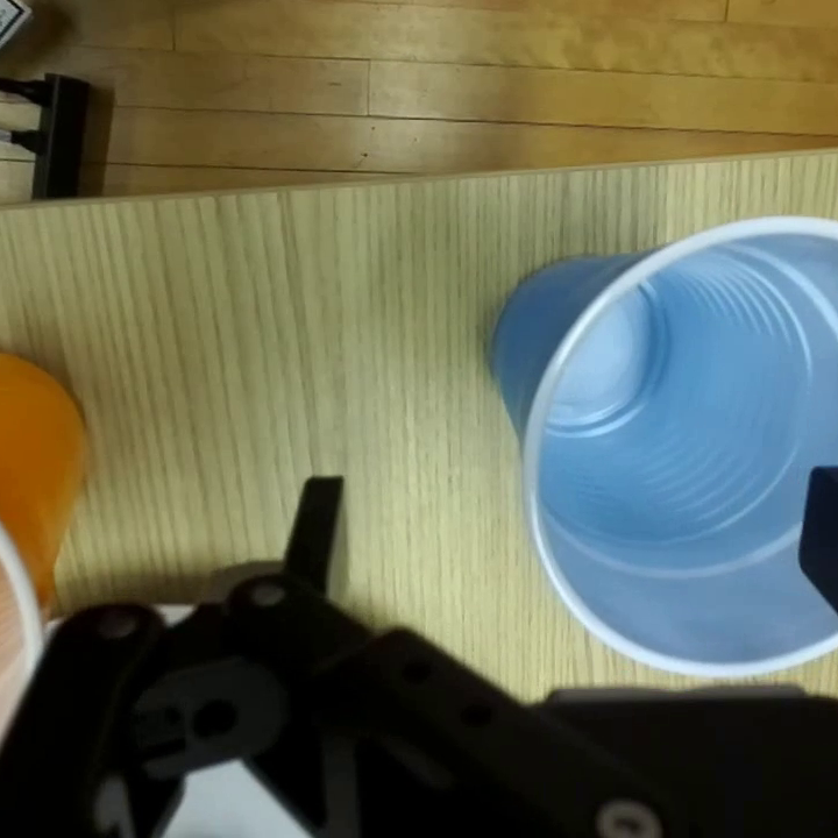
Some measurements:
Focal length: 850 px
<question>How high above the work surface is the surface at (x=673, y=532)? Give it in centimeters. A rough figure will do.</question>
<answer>7</answer>
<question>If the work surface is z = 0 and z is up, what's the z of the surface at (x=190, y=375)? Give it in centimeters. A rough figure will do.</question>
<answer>0</answer>
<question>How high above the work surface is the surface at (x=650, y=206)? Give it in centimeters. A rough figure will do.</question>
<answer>0</answer>
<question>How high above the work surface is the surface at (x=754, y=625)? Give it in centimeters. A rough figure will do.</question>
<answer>11</answer>
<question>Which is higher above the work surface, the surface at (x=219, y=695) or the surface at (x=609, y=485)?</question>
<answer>surface at (x=219, y=695)</answer>
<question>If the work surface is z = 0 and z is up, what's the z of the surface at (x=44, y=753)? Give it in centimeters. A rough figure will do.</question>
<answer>19</answer>
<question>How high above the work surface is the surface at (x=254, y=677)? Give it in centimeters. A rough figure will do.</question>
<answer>17</answer>
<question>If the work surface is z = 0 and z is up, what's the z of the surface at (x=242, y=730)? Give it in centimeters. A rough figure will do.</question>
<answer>17</answer>
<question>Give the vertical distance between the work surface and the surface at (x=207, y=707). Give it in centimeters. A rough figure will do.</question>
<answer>17</answer>
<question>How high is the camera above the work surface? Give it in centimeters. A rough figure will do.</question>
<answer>26</answer>
